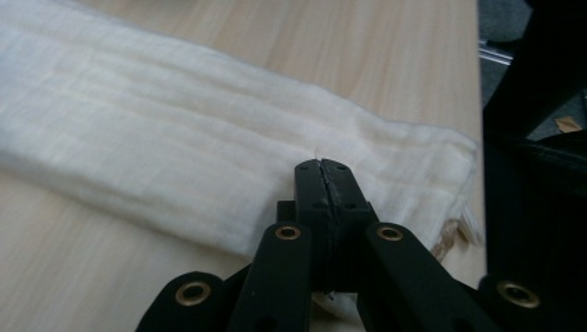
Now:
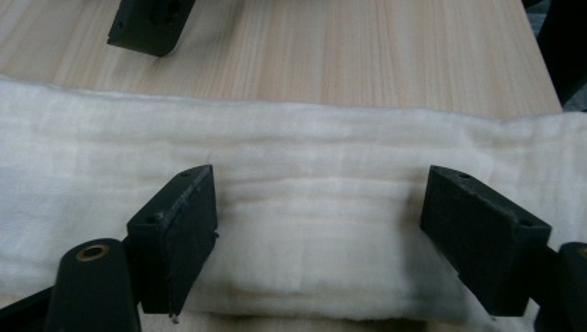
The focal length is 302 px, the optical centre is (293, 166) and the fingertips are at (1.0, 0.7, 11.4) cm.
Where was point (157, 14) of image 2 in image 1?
out of view
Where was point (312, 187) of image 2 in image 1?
[198, 120]
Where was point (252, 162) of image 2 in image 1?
[156, 82]
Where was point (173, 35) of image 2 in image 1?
out of view
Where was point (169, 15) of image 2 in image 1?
out of view
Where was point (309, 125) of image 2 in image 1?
[213, 67]
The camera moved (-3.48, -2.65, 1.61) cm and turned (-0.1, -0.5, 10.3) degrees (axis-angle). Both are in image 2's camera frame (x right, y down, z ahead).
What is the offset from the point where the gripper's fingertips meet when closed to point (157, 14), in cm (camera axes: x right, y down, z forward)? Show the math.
Match in image 1: out of view, so can't triangulate
Depth by eye ≈ 12.3 cm
Right of the camera = (x - centre x) · depth / focal length = (157 - 293) · 12.3 / 302 = -5.5 cm
Down from the camera = (y - centre y) · depth / focal length = (14 - 166) · 12.3 / 302 = -6.2 cm
Offset = (right, down, depth) - fingertips = (-5.5, -6.2, 12.3) - (1.0, 0.7, 11.4) = (-6.5, -6.9, 0.9) cm
Is that point where the fingertips would close? no
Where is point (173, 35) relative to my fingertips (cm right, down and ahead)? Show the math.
Match in image 1: out of view, so can't triangulate
Depth by eye ≈ 13.4 cm
Right of the camera = (x - centre x) · depth / focal length = (173 - 293) · 13.4 / 302 = -5.3 cm
Down from the camera = (y - centre y) · depth / focal length = (35 - 166) · 13.4 / 302 = -5.8 cm
Offset = (right, down, depth) - fingertips = (-5.3, -5.8, 13.4) - (1.0, 0.7, 11.4) = (-6.3, -6.5, 2.0) cm
Is that point where the fingertips would close? no
